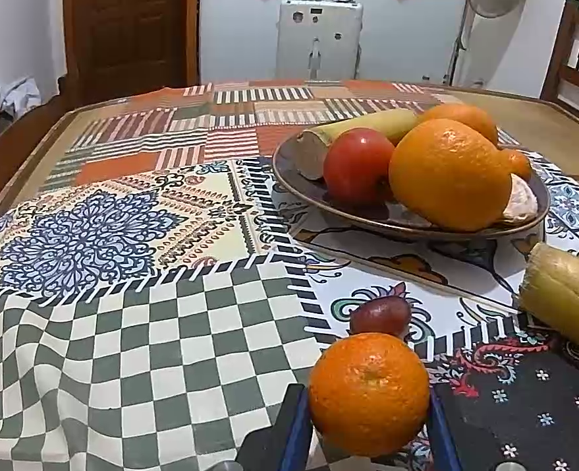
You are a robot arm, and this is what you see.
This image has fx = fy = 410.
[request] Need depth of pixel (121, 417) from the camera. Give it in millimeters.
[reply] 142 millimeters.
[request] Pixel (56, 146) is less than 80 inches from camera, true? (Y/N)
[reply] Y.
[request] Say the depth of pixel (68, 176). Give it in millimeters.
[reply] 775 millimeters.
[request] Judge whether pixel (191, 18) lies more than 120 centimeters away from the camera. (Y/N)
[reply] Y.
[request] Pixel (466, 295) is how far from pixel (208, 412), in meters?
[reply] 0.139 meters.
